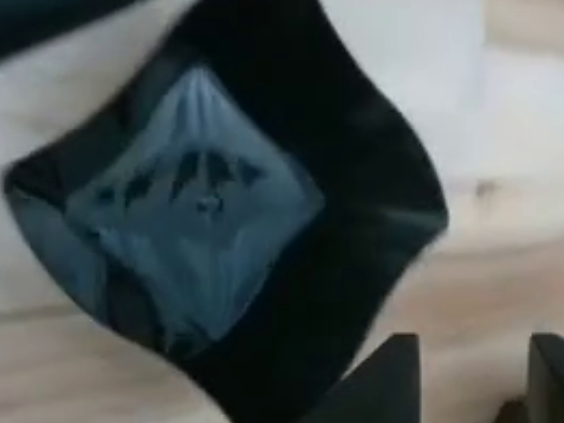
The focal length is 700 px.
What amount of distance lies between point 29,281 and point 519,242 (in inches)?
7.01

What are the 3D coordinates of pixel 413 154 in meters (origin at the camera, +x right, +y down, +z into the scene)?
(0.036, -0.016, 0.188)

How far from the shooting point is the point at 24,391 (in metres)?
0.172

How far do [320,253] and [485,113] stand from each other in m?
0.100

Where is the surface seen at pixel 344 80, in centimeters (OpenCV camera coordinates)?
(1.6, -3.3, 18.0)

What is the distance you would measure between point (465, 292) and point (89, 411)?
0.136m

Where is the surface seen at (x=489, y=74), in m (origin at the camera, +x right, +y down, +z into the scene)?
(0.078, -0.052, 0.257)

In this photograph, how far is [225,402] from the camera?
173mm

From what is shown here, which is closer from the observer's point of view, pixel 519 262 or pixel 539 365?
pixel 539 365

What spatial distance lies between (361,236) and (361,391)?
0.115 metres

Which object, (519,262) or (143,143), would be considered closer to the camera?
(143,143)

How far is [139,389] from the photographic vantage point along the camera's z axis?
186mm

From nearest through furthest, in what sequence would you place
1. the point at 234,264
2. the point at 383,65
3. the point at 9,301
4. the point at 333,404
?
1. the point at 333,404
2. the point at 9,301
3. the point at 234,264
4. the point at 383,65

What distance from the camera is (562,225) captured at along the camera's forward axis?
0.283m

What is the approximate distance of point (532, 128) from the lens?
271 millimetres

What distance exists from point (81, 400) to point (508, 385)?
16.4 centimetres

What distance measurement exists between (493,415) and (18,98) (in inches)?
7.72

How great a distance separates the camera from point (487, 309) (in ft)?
0.845

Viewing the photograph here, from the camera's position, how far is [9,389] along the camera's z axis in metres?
0.171

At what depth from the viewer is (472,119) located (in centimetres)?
25.2

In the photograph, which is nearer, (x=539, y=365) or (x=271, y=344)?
(x=539, y=365)

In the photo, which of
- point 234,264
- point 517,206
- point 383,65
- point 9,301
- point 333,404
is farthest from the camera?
point 517,206

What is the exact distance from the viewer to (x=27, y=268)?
17.3cm
